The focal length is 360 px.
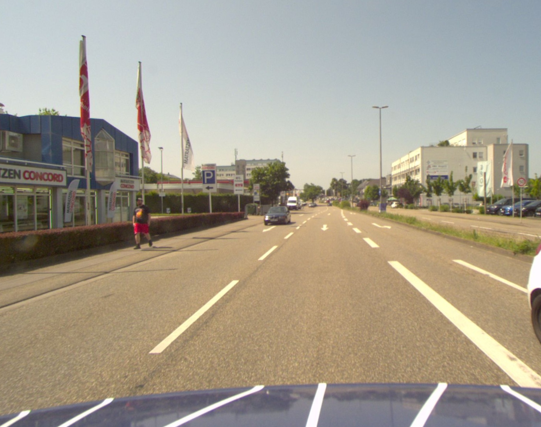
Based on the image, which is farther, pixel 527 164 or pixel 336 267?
pixel 527 164

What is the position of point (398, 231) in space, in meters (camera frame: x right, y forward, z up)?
(6.90, 18.17, -0.95)

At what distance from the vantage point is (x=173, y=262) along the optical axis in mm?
11166

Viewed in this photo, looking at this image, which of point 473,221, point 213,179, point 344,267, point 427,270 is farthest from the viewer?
point 473,221

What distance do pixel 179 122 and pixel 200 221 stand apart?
5.88m

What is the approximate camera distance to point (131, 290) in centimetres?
769

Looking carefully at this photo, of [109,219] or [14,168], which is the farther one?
[109,219]

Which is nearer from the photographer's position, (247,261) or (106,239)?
(247,261)

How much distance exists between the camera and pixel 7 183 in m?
18.3

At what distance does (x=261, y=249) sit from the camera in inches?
525

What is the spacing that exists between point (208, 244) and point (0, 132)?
1330 cm

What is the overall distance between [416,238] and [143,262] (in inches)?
412

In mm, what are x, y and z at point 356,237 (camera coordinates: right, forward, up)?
(4050, 15873, -1111)

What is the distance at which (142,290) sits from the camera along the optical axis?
7.64 m

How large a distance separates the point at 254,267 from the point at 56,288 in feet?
14.0

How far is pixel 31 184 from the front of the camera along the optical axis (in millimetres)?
19569

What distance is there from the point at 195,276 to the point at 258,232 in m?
12.2

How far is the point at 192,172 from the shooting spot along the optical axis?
2117cm

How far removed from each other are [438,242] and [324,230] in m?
7.89

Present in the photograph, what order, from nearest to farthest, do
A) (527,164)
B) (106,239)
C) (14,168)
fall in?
(106,239) → (14,168) → (527,164)

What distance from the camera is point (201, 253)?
12910 mm

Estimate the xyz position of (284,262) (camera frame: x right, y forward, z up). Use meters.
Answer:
(0.48, 10.12, -1.38)

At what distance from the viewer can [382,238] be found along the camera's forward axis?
1515cm
